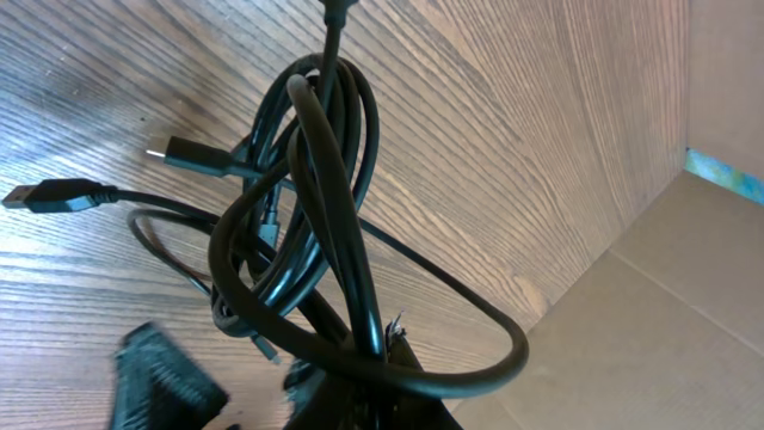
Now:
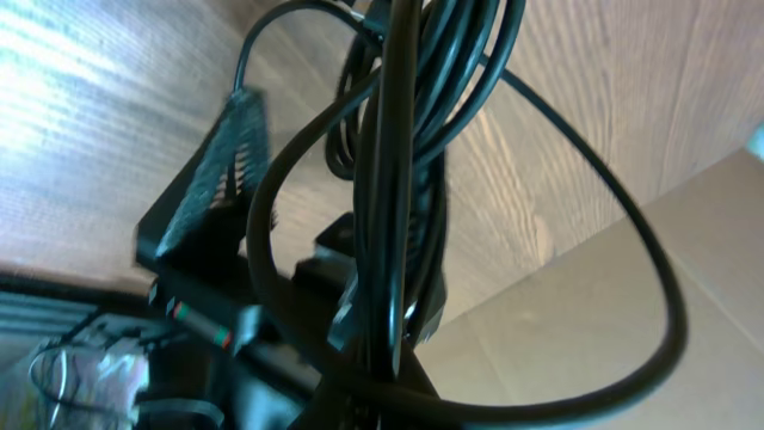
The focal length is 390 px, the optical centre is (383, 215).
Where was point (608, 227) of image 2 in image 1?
[590, 266]
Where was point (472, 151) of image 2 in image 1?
[435, 245]
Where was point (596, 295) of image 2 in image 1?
[599, 335]
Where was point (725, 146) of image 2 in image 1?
[665, 174]
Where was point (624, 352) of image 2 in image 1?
[642, 387]
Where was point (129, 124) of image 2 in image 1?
[145, 307]
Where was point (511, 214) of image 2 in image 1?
[491, 283]
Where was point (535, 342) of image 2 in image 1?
[556, 395]
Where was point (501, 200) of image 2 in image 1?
[477, 274]
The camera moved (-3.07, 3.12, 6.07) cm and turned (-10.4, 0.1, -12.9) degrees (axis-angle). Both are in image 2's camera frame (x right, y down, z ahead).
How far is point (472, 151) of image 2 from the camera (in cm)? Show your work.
Match in image 1: (435, 245)
Lens distortion: small
With the camera's turn undone = (435, 245) rotated by (10.4, -0.1, 12.9) degrees = (434, 185)
Shift in x = 434 - 472 = -38 px
Pixels from centre = 434 - 383 = 51 px
Depth = (focal length × move right - pixels from centre × move ahead) / shift = (390 × (-3.07) - 51 × 6.07) / (-38) = (-1197.3 - 309.57) / (-38) = -1506.87 / (-38) = 39.7 cm
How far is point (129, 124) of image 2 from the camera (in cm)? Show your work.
Match in image 1: (145, 307)
Lens distortion: small
With the camera's turn undone = (145, 307) rotated by (10.4, -0.1, 12.9) degrees = (141, 181)
Shift in y = 181 - 124 = 57 px
Pixels from centre = 181 - 215 = -34 px
Depth = (focal length × move down - pixels from centre × move ahead) / shift = (390 × 3.12 - (-34) × 6.07) / 57 = (1216.8 - (-206.38)) / 57 = 1423.18 / 57 = 25.0 cm
